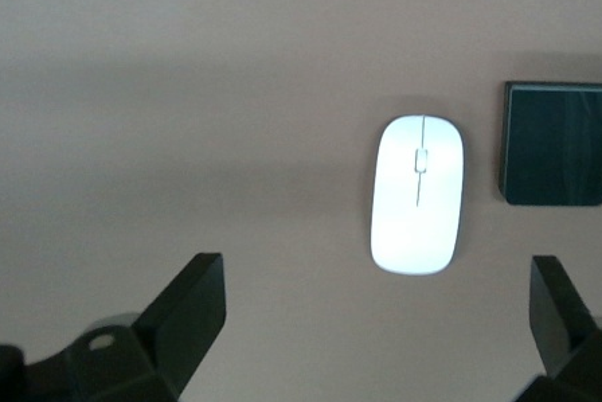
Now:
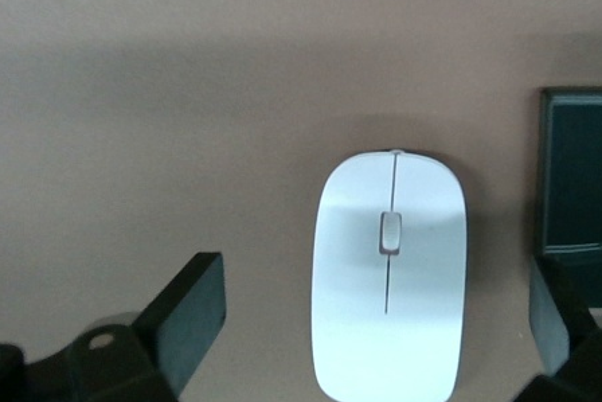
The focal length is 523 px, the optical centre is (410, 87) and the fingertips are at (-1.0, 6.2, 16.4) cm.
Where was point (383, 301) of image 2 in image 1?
[416, 199]
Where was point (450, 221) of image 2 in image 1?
[454, 155]
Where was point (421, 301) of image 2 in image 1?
[437, 200]
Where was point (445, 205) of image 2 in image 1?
[451, 146]
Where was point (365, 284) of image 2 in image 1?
[405, 190]
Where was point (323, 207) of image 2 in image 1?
[381, 146]
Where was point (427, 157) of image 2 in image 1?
[442, 119]
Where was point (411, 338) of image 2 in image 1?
[431, 221]
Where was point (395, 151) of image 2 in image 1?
[423, 115]
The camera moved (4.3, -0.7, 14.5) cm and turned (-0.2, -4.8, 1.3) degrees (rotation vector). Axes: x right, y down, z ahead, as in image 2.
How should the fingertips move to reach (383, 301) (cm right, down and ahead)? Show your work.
In image 1: (416, 199)
Lens distortion: small
With the camera's turn undone = (416, 199) rotated by (0.2, 4.8, -1.3) degrees = (462, 197)
Shift in y = 197 - 301 = -104 px
Pixels from centre = 197 - 87 = 110 px
Depth = (focal length * move down - pixels from centre * move ahead) / shift = (523 * (-0.7) - 110 * 14.5) / (-104) = (-366.1 - 1595) / (-104) = -1961.1 / (-104) = 18.9 cm
Right of the camera = (x - centre x) * depth / focal length = (383 - 410) * 18.9 / 523 = -1.0 cm
Down from the camera = (y - centre y) * depth / focal length = (301 - 87) * 18.9 / 523 = 7.7 cm
From the fingertips = (right, down, depth) - fingertips = (-1.0, 7.7, 18.9) - (-1.0, 6.2, 16.4) = (0.0, 1.5, 2.5) cm
Would the fingertips close on that exact spot? no
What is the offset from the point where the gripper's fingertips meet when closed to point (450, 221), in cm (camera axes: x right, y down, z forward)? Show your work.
In image 1: (454, 155)
Lens distortion: small
With the camera's turn undone = (454, 155) rotated by (0.2, 4.8, -1.3) degrees = (500, 152)
Shift in y = 152 - 221 = -69 px
Pixels from centre = 152 - 87 = 65 px
Depth = (focal length * move down - pixels from centre * move ahead) / shift = (523 * (-0.7) - 65 * 14.5) / (-69) = (-366.1 - 942.5) / (-69) = -1308.6 / (-69) = 19.0 cm
Right of the camera = (x - centre x) * depth / focal length = (450 - 410) * 19.0 / 523 = 1.5 cm
Down from the camera = (y - centre y) * depth / focal length = (221 - 87) * 19.0 / 523 = 4.9 cm
From the fingertips = (right, down, depth) - fingertips = (1.5, 4.9, 19.0) - (-1.0, 6.2, 16.4) = (2.5, -1.3, 2.6) cm
Would the fingertips close on that exact spot? no
